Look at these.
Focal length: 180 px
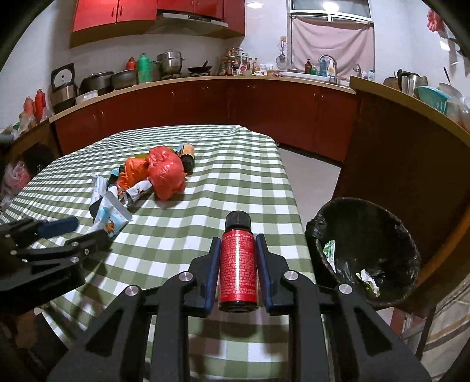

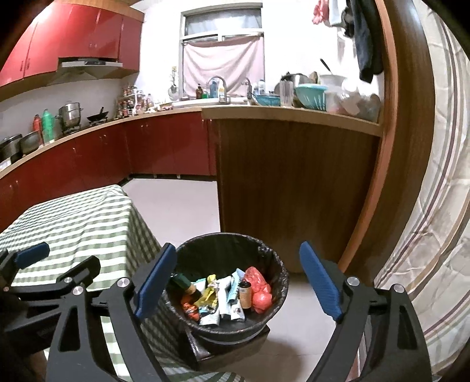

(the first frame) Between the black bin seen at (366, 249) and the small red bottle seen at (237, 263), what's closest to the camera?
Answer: the small red bottle
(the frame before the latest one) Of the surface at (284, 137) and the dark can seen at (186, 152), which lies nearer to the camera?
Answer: the dark can seen at (186, 152)
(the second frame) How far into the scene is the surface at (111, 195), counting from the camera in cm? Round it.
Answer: ~40 centimeters
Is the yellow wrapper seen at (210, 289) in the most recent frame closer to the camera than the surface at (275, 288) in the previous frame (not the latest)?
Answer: no
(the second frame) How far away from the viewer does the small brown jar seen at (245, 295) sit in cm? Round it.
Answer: ~30 centimeters
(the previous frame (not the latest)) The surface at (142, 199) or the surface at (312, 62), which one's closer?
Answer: the surface at (142, 199)
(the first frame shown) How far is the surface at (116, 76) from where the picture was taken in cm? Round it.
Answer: ~93 centimeters
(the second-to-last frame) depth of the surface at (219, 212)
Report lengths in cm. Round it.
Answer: ~19 centimeters
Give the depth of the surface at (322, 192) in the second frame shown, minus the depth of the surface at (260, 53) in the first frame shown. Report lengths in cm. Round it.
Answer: -121 centimeters
